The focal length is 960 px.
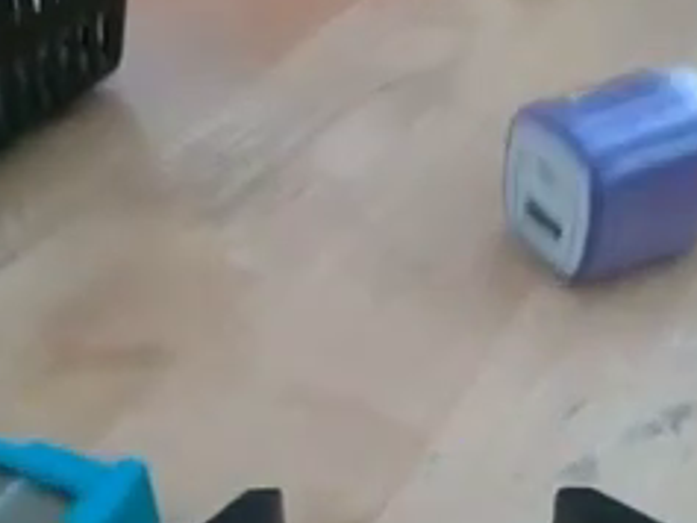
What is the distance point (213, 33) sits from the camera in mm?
272

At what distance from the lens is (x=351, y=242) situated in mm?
194

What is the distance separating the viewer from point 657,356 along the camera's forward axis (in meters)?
0.165

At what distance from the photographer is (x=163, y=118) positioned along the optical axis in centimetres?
23.4

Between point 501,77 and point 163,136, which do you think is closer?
point 163,136

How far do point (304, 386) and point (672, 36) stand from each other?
16.4cm

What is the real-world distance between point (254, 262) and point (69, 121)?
0.075 m

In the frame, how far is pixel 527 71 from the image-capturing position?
25.1 cm

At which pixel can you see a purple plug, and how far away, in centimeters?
[627, 174], 16.7 centimeters

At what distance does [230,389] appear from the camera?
6.31 inches

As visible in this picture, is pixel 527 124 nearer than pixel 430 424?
No

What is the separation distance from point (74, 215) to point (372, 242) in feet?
0.209

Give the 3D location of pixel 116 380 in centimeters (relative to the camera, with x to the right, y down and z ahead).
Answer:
(-4.0, 2.1, 16.3)

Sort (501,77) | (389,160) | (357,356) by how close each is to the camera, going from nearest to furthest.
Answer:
(357,356), (389,160), (501,77)

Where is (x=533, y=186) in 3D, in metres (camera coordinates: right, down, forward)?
(0.034, -0.014, 0.181)

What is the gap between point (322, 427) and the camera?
153 millimetres

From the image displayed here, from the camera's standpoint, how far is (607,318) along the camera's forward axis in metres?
0.174

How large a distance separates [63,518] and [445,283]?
0.287 feet
